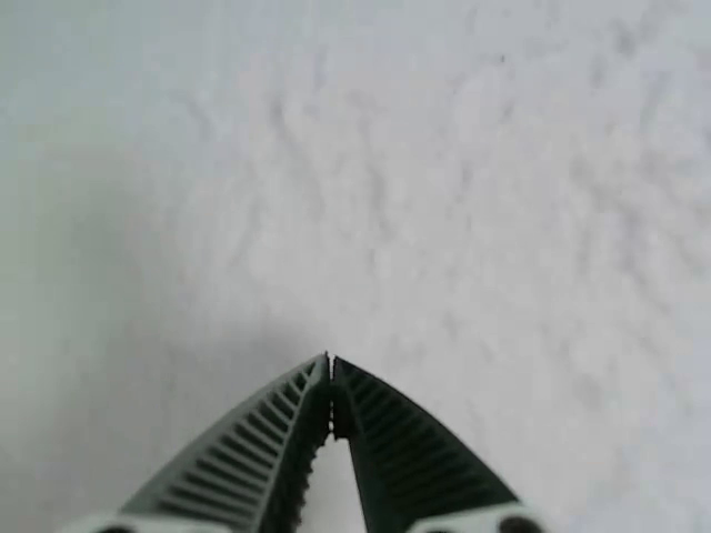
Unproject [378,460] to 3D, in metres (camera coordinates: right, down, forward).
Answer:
(0.004, 0.036, 0.094)

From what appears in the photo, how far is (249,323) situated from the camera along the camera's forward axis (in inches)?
6.67

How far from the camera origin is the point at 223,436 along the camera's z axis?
0.098m

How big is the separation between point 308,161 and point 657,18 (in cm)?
14.4

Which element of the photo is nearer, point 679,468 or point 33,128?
point 679,468

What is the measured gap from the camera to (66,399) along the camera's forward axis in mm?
169

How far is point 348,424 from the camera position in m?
0.109

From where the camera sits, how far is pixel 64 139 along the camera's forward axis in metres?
0.207

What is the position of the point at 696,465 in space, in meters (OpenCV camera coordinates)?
(0.094, 0.055, 0.138)

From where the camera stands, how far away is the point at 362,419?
104 millimetres

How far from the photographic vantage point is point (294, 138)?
0.634 ft

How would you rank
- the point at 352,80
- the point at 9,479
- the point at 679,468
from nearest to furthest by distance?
the point at 679,468 < the point at 9,479 < the point at 352,80

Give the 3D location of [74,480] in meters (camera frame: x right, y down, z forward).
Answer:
(-0.089, 0.067, 0.159)

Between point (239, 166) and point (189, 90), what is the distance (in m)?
0.045

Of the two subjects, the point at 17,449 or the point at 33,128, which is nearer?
the point at 17,449

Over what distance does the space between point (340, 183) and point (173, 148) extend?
0.229 ft

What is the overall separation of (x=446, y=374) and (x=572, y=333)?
1.60 inches

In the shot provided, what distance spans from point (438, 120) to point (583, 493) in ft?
0.430

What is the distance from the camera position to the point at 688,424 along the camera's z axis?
142 millimetres

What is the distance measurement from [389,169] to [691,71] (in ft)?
0.375

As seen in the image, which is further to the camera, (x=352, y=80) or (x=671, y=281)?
(x=352, y=80)

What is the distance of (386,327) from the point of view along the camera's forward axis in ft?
0.535

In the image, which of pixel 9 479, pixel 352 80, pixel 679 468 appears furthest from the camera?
pixel 352 80
